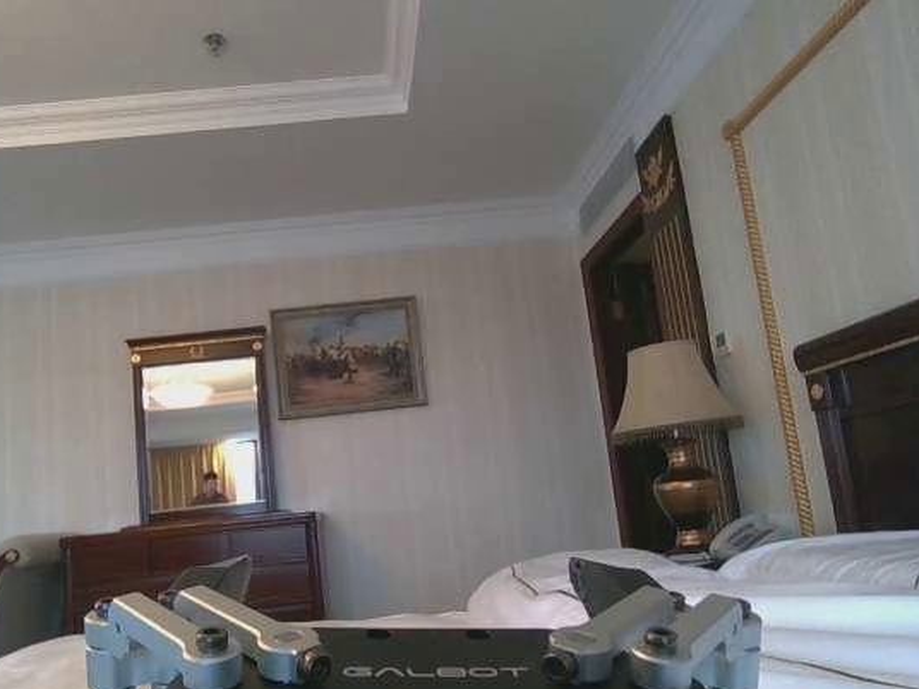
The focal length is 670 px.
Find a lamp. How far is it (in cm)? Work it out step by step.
Location: (671, 395)
Edge pixels: (634, 349), (717, 503)
Span in pixels = √((717 - 634)² + (503 - 349)²) = 175 px
Physical span ≈ 56.6 cm
Distance from the camera = focal length × physical span / span in pixels = 670 × 56.6 / 175 = 216.7 cm
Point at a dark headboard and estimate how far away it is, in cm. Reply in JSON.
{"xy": [870, 372], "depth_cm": 158.4}
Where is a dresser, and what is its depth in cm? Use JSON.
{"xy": [141, 557], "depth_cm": 286.1}
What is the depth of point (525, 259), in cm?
353.8
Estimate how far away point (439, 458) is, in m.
3.378
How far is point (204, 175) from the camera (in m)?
2.990
